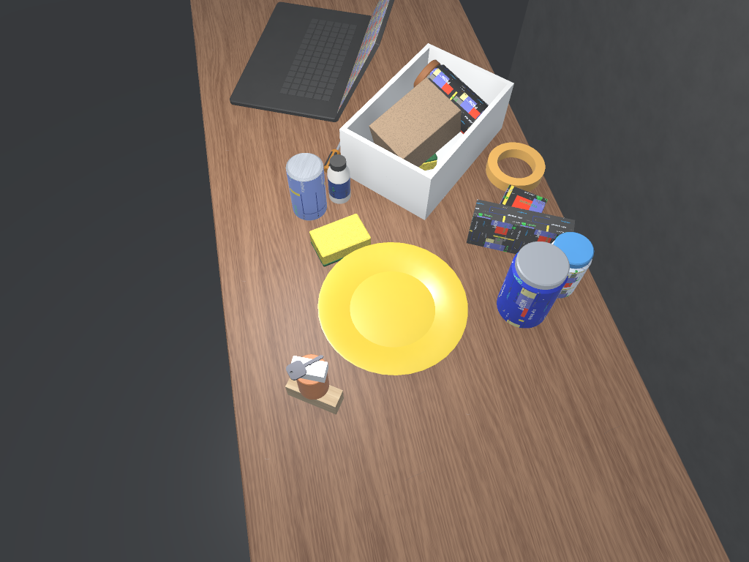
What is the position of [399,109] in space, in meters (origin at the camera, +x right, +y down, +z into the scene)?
(0.047, -0.319, 1.077)

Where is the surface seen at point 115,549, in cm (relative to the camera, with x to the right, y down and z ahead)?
(-65.5, 67.9, 146.5)

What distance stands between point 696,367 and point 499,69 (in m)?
1.557

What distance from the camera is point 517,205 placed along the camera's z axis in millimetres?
1093

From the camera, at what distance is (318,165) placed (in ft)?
3.328

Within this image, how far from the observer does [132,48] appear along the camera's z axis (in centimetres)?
242.6

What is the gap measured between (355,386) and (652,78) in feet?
3.017

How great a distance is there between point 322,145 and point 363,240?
278mm

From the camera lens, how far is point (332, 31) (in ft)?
4.486

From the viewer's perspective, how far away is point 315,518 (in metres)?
0.836

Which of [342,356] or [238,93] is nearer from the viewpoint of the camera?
[342,356]

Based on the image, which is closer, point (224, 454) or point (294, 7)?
point (294, 7)

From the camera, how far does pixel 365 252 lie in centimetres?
105.1

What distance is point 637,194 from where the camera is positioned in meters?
1.365

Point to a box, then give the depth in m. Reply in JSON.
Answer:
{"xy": [513, 227], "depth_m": 1.006}

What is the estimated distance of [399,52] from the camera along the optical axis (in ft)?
4.436

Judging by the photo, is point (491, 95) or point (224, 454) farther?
point (224, 454)

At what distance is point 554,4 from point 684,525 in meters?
1.330

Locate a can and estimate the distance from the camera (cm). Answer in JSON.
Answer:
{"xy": [306, 186], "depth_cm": 101.2}
